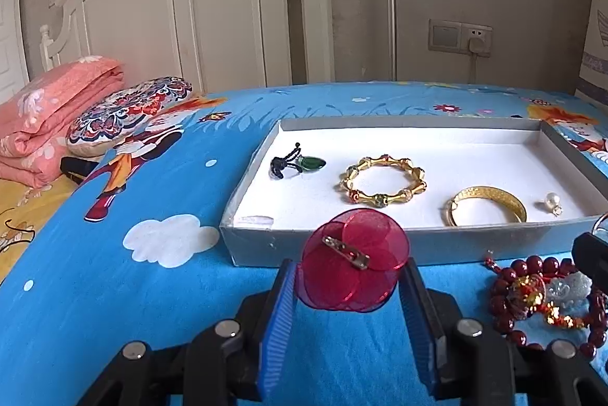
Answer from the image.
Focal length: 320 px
Quick check: width of the red flower charm located at (331, 279)? (in centimeters) Roughly is fine. Write numbers in words.
=> four centimetres
what is distance of the red flower charm located at (331, 279) to the camera
(in centimeters) Roughly is fine. Write numbers in words.
=> eleven centimetres
Work out whether the green pendant located at (308, 162) or the pearl earring located at (551, 199) is the more distant one.
=> the green pendant
